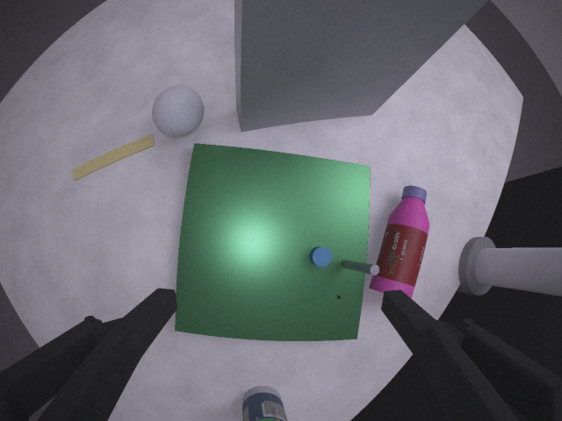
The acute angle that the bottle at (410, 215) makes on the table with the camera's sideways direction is 71°.
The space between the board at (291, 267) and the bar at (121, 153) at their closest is 5.2 cm.
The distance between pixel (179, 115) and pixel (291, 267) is 18.6 cm.
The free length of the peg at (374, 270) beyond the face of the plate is 6.6 cm.
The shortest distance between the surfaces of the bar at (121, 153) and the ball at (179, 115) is 1.8 cm.
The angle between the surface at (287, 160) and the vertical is 90°.
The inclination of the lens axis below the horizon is 79°.
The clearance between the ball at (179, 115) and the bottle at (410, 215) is 23.0 cm.
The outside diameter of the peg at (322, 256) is 2.0 cm.
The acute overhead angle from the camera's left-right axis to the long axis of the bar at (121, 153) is 20°.
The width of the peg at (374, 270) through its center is 0.9 cm.
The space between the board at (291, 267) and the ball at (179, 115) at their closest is 1.2 cm.
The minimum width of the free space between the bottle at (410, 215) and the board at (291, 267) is 0.6 cm.
